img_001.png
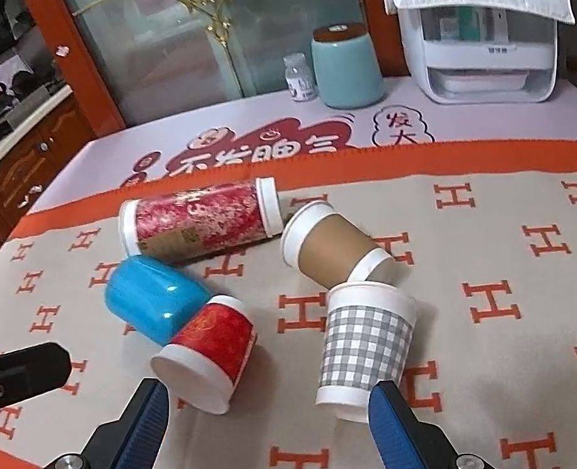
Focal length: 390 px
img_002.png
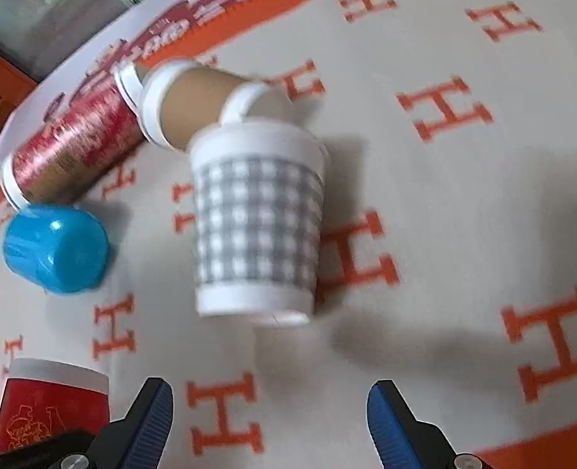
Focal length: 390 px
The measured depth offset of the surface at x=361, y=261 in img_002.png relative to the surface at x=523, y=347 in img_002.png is 2 inches.
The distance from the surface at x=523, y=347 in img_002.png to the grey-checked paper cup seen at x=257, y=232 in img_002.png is 5 inches.
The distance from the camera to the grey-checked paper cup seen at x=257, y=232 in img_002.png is 6 inches.
